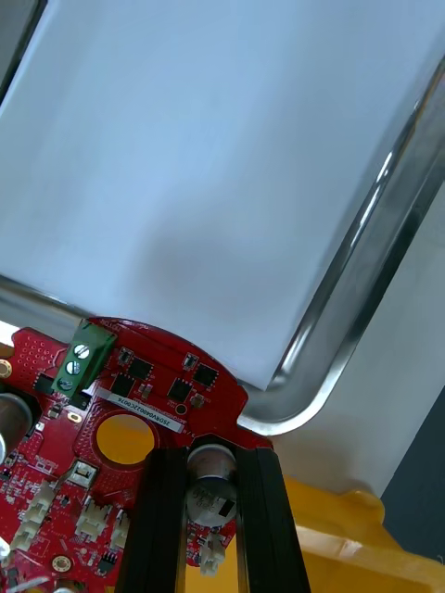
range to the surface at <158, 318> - 22.6cm
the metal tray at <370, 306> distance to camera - 21.6cm
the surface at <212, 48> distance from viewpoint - 20.4cm
